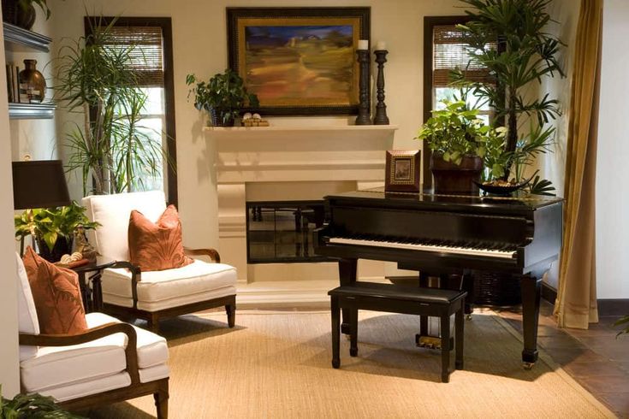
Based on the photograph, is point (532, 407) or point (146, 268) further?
point (146, 268)

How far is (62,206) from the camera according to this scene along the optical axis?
425cm

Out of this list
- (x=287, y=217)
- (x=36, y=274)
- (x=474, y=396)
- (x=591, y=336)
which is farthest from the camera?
(x=287, y=217)

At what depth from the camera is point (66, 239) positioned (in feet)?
15.4

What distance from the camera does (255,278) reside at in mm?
7094

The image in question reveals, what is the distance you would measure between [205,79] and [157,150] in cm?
75

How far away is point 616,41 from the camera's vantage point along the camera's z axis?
5.71 metres

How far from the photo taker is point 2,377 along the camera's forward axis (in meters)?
3.15

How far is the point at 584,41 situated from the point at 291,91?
250 cm

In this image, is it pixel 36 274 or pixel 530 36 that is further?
pixel 530 36

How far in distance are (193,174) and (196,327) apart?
166 cm

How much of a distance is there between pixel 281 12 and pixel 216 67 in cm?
74

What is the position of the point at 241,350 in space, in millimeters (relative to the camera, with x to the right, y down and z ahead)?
(-480, 929, 5246)

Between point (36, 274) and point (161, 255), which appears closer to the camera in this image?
point (36, 274)

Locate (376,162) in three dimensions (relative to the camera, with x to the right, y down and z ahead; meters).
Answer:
(0.55, -0.42, 6.96)

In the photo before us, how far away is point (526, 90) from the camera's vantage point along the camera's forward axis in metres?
7.01

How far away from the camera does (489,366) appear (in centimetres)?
485

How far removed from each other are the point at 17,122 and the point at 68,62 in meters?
1.25

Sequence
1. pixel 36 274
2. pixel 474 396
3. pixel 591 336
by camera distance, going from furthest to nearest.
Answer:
1. pixel 591 336
2. pixel 474 396
3. pixel 36 274

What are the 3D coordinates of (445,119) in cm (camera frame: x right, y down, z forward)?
(84, -58, 507)

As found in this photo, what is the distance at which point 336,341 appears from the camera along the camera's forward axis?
482cm

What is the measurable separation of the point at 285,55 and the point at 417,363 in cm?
316

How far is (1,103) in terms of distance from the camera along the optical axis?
3.01 metres
